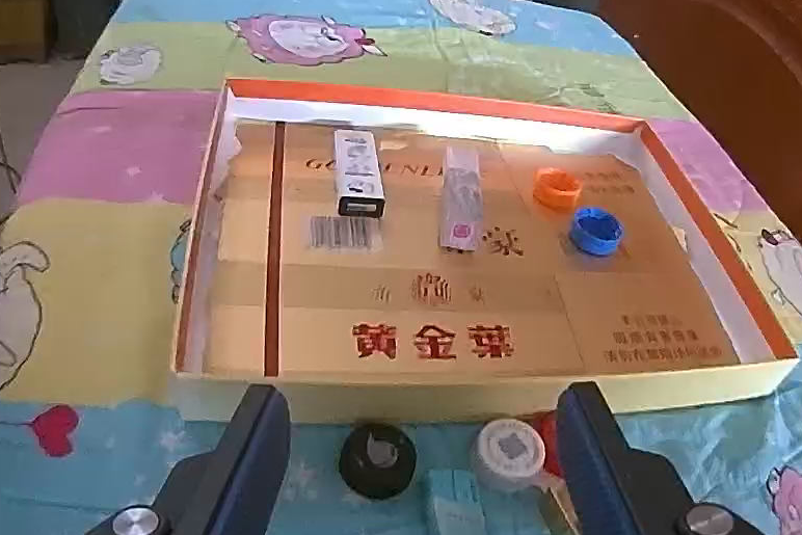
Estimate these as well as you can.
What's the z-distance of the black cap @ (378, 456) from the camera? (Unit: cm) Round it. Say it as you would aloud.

Twenty-four centimetres.

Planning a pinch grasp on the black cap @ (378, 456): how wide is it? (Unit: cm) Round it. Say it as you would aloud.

Three centimetres.

